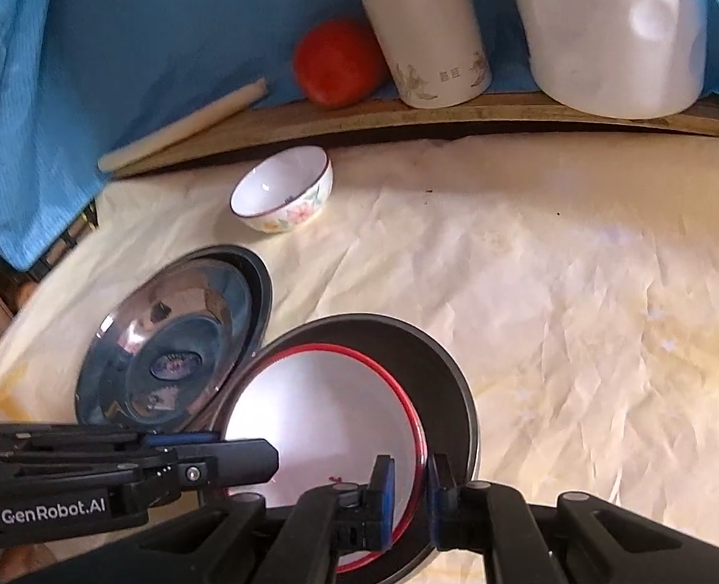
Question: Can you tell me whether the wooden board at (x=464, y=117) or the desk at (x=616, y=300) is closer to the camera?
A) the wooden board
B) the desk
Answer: B) the desk

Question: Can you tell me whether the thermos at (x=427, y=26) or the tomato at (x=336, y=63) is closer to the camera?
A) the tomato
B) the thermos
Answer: B) the thermos

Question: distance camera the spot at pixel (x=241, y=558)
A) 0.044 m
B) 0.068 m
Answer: B) 0.068 m

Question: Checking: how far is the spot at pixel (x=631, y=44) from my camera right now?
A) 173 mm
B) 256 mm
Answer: A) 173 mm

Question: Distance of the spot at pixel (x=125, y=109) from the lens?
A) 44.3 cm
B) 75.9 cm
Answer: A) 44.3 cm

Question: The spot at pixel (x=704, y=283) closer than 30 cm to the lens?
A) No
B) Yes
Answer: B) Yes

